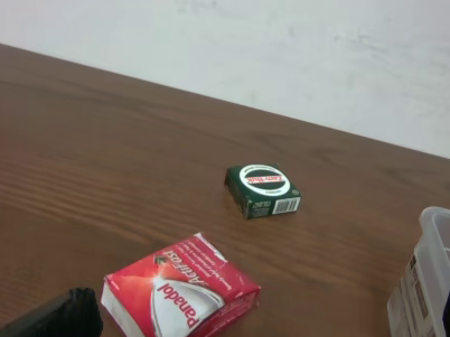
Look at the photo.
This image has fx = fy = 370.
need to line the fingers up with the red Panadol box @ (180,301), which way, left or right? Answer: left
gripper pushed 14 cm where it points... still short of the green box @ (263,192)? True or false? Answer: true
How far past the fingertips, in the pointing direction, is the red Panadol box @ (180,301)? Answer: 10.5 cm
